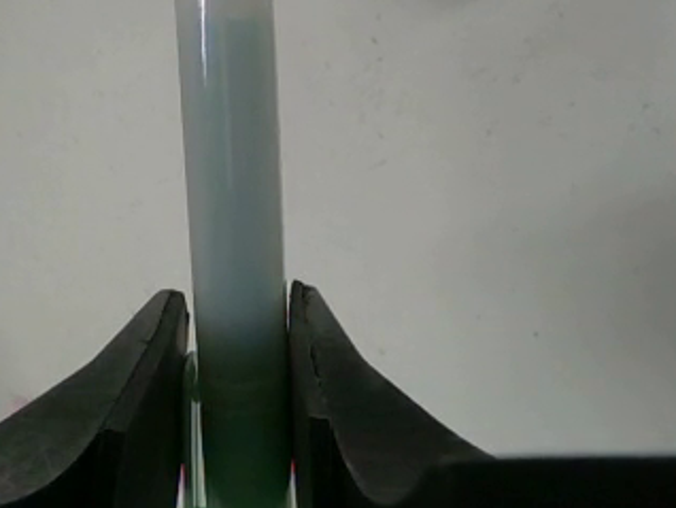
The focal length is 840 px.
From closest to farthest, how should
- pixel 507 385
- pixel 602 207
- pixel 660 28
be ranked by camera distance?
1. pixel 660 28
2. pixel 602 207
3. pixel 507 385

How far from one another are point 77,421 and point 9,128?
37.6cm

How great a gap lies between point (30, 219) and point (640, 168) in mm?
329

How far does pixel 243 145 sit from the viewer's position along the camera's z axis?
116 millimetres

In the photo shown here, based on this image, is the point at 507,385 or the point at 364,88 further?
the point at 507,385

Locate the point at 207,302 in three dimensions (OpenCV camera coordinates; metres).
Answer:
(-0.019, 0.007, 0.122)

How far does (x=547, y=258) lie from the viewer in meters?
0.28

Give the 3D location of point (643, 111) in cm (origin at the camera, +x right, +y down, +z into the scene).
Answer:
(8.5, -4.0, 24.0)

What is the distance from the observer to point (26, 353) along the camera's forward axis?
1.755 ft

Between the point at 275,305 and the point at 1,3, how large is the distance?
320 mm

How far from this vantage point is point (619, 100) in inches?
9.51

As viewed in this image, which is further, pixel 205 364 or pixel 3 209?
pixel 3 209

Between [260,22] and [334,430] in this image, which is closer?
[334,430]

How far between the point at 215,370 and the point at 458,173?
0.575 ft

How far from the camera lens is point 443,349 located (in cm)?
32.7

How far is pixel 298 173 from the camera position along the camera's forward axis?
32.4 cm

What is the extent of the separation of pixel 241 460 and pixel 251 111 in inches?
2.04

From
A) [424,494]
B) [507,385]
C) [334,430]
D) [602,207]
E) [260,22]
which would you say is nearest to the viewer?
[424,494]

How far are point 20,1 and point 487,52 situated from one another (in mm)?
228

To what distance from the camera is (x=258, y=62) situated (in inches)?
4.51

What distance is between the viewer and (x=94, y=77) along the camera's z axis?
36.4cm

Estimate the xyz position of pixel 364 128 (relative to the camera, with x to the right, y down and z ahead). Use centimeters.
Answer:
(0.9, -4.4, 29.6)

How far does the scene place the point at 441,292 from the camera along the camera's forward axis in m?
0.31
